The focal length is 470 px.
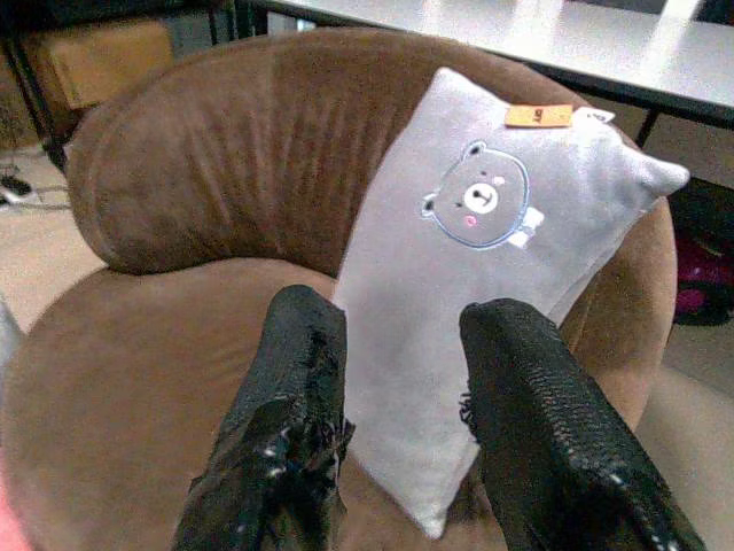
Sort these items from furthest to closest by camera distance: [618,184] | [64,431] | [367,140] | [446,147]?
[367,140] → [64,431] → [446,147] → [618,184]

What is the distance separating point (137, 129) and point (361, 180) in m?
0.35

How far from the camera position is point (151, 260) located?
78.1 centimetres

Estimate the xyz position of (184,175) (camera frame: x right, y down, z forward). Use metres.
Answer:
(-0.297, -0.155, 0.747)

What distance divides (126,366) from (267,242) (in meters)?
0.32

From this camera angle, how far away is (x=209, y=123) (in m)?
0.74

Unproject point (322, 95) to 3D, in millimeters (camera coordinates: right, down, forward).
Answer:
(-73, -274, 727)

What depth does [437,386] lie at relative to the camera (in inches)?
15.87

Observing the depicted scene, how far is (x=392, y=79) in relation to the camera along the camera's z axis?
2.256 feet

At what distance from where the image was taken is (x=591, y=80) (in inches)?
26.02

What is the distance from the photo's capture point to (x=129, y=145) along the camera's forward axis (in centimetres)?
70.6

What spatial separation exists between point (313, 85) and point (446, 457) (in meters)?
0.57

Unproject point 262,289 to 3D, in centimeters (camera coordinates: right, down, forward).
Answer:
(-17.7, 2.9, 77.0)

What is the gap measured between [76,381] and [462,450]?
1.617 feet

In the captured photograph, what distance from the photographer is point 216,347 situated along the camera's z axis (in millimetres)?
649

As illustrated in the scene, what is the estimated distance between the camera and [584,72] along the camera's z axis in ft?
2.18

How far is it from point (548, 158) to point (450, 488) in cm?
30.9

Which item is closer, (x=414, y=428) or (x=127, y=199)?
(x=414, y=428)

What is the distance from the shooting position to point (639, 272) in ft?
1.37

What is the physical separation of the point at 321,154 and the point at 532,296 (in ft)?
1.57

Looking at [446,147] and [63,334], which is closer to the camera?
[446,147]

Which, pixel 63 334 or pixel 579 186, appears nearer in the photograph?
pixel 579 186

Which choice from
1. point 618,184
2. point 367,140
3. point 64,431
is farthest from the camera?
point 367,140
